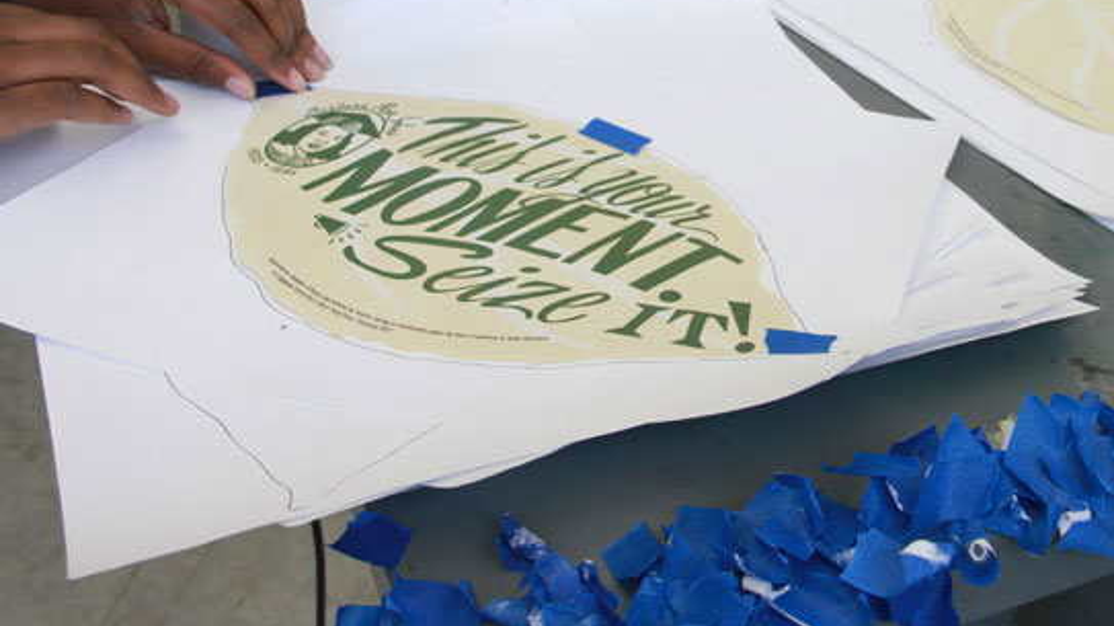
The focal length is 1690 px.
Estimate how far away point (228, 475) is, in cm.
75.9
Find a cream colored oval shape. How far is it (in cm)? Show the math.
Location: (491, 235)
Edges: (224, 185), (794, 317)
Size in the image = √((794 − 224)² + (317 − 185)²) = 585 px
Physical size ≈ 30.0 cm
Depth = focal length × physical size ÷ size in the image = 1690 × 30.0 ÷ 585 = 86.7 cm
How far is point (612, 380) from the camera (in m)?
0.80
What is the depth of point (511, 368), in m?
0.80
